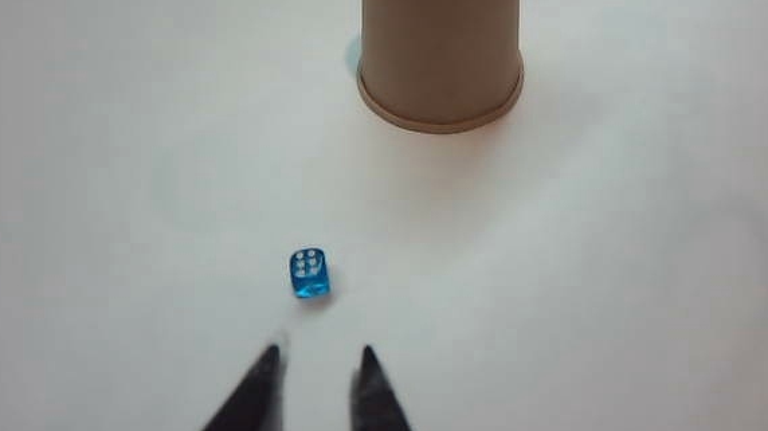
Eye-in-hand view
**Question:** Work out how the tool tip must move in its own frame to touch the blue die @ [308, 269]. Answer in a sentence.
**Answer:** The TCP reaches the blue die @ [308, 269] after a tool-frame translation of 1.4 centimetres to the left, 5.5 centimetres down and 8.4 centimetres forward.

